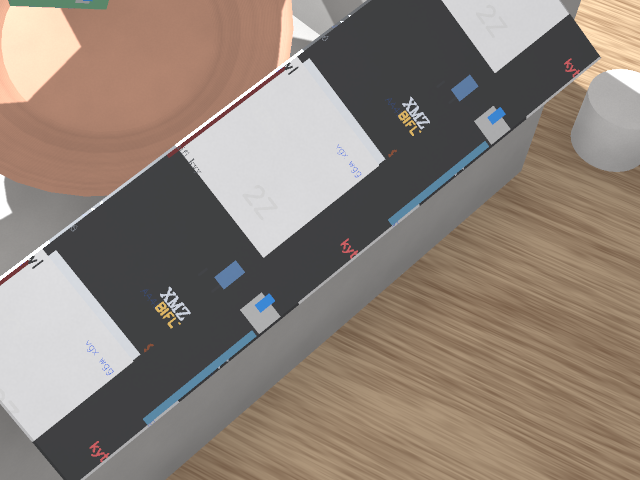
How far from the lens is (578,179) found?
0.518 m

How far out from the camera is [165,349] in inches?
10.42

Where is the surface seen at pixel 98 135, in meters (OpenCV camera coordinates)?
(-0.108, -0.051, 0.480)

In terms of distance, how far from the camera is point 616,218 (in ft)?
1.655

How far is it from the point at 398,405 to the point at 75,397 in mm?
208

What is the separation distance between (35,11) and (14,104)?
0.054 metres

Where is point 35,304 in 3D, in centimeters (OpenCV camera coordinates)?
(-7.5, 1.7, 25.8)

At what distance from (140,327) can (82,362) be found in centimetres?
1.8

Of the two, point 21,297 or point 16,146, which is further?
point 16,146

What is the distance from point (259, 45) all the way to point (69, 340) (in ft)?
0.869

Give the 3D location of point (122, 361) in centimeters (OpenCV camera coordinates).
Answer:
(-5.3, 3.2, 26.2)

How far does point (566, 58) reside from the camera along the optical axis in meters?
0.292

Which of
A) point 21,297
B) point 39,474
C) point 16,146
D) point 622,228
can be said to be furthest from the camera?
point 622,228

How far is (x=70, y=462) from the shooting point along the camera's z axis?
259 millimetres

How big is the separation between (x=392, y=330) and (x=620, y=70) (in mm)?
189

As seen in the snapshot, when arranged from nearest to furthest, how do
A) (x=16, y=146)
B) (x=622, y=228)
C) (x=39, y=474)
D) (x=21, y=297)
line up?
(x=21, y=297) → (x=39, y=474) → (x=16, y=146) → (x=622, y=228)

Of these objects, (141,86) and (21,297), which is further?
(141,86)

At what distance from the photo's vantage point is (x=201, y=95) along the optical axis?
48.9 cm

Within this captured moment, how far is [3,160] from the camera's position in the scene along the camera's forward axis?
45.8cm

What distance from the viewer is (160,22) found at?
0.503 meters

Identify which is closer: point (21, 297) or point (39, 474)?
point (21, 297)

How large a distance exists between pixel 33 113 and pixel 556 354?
0.277 metres

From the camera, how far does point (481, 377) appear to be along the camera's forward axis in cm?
44.9
